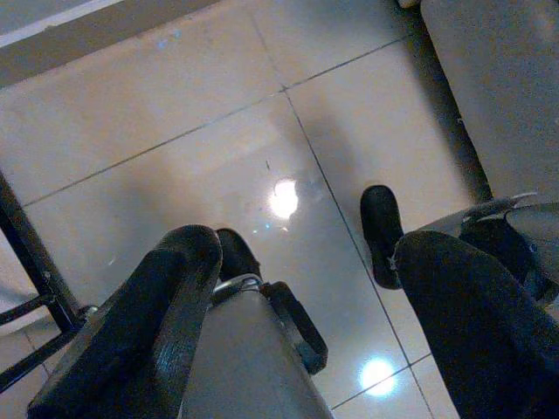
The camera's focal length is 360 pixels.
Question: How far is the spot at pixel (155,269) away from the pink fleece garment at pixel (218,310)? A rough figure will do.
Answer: I don't see a pink fleece garment.

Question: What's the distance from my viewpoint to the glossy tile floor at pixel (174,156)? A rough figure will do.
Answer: ~592 mm.

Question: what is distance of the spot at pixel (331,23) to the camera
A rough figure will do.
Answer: ~607 mm.

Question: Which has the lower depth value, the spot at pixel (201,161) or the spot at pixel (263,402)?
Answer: The spot at pixel (263,402).

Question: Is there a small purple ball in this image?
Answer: No.

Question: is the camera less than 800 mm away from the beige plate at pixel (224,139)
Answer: No beige plate in view, so I can't say.

